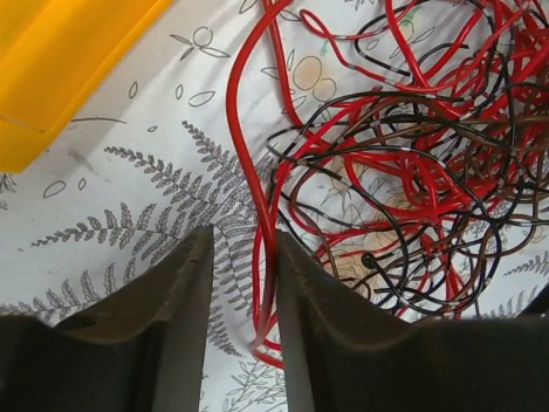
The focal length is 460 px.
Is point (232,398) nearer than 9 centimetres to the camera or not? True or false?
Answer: false
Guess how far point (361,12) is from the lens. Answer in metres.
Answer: approx. 0.169 metres
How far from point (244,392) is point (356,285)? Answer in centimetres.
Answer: approx. 7.3 centimetres
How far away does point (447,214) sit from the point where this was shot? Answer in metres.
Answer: approx. 0.208 metres
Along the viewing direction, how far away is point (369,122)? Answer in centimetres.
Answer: approx. 18.2 centimetres
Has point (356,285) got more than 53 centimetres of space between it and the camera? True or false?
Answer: false
